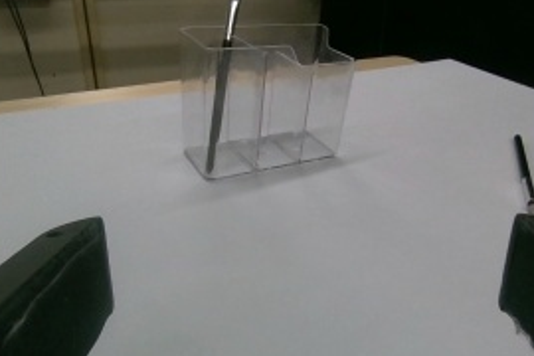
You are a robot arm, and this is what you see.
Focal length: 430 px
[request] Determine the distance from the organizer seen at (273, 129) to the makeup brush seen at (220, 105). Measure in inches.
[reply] 2.0 in.
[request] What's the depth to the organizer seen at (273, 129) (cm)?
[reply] 33.2 cm.
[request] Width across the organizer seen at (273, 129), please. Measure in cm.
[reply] 13.1 cm.
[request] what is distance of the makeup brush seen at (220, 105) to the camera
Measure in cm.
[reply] 30.0 cm.
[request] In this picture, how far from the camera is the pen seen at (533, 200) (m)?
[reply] 0.337 m.
